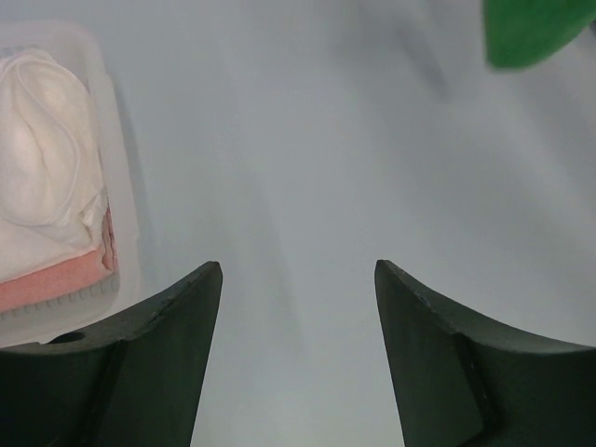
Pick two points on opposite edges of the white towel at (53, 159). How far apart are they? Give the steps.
True size ≈ 17.4 cm
Endpoints: (53, 60), (53, 264)
Size in the image = 264 − 60 = 204 px
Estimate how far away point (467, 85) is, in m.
0.463
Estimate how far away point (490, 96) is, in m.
0.463
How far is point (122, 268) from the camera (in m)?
0.290
